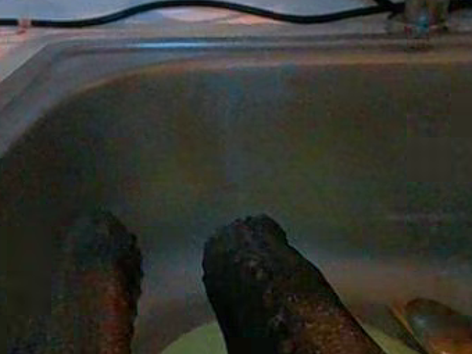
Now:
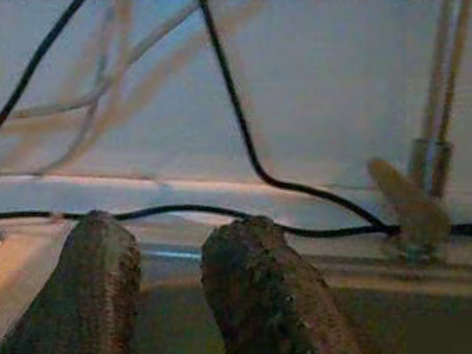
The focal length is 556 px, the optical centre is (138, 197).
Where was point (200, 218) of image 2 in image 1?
[184, 15]
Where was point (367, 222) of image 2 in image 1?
[368, 1]
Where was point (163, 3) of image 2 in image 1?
out of view
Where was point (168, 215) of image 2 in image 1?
[149, 15]
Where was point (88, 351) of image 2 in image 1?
on the gripper
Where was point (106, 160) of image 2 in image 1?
out of view
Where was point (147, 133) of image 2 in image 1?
out of view
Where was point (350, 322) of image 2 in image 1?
on the gripper
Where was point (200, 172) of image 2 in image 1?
out of view
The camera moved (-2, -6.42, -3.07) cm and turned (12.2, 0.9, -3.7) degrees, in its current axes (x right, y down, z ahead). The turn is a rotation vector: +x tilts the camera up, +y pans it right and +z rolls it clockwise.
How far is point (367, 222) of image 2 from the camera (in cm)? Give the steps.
Same point in image 1: (368, 1)
Lens distortion: small
Without the rotation = (368, 1) rotated by (-12.2, -0.9, 3.7) degrees = (355, 141)
Shift in y = 141 − 222 = -81 px
Pixels from centre = 141 − 197 = -56 px
Depth = (focal length × move down − pixels from centre × move ahead) / shift = (556 × (-6.42) − (-56) × (-3.07)) / (-81) = (-3569.52 − 171.92) / (-81) = -3741.44 / (-81) = 46.2 cm
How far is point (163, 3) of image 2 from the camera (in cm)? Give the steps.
Same point in image 1: out of view, so can't triangulate
Estimated depth ≈ 44.1 cm
